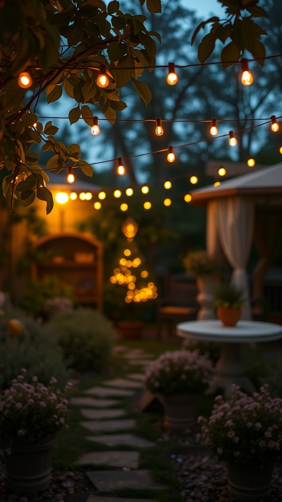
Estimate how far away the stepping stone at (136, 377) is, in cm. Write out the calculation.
Edge pixels: (126, 375), (144, 379)
Actual size ≈ 22.3 cm
Size in pixels = √((144 - 126)² + (379 - 375)²) = 18 px
Focal length ≈ 520 px
Distance = focal length · actual size / size in pixels = 520 · 22.3 / 18 = 644.2 cm
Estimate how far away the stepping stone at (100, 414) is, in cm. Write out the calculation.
Edge pixels: (80, 412), (125, 412)
Actual size ≈ 40.9 cm
Size in pixels = 125 - 80 = 45 px
Distance = focal length · actual size / size in pixels = 520 · 40.9 / 45 = 472.6 cm
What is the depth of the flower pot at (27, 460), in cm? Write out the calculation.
Edge pixels: (28, 441), (28, 495)
Actual size ≈ 29.8 cm
Size in pixels = 495 - 441 = 54 px
Distance = focal length · actual size / size in pixels = 520 · 29.8 / 54 = 287.0 cm
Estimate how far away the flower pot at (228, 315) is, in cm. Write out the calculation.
Edge pixels: (217, 315), (240, 315)
Actual size ≈ 24.6 cm
Size in pixels = 240 - 217 = 23 px
Distance = focal length · actual size / size in pixels = 520 · 24.6 / 23 = 556.2 cm
